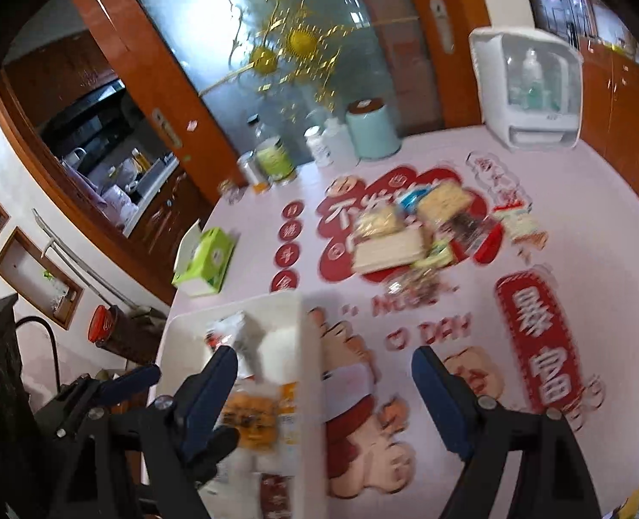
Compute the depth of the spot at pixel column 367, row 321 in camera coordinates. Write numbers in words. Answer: thirty-five centimetres
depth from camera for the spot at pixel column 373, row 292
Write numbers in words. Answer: thirty-seven centimetres
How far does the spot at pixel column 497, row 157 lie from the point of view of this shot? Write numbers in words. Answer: forty-six centimetres
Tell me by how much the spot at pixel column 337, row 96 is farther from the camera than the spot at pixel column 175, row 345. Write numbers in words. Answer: twenty-two centimetres
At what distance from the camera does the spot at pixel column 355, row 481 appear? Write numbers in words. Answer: twenty-two centimetres
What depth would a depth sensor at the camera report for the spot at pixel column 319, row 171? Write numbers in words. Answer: sixty-five centimetres
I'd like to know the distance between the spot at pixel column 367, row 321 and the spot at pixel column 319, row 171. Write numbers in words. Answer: forty-four centimetres
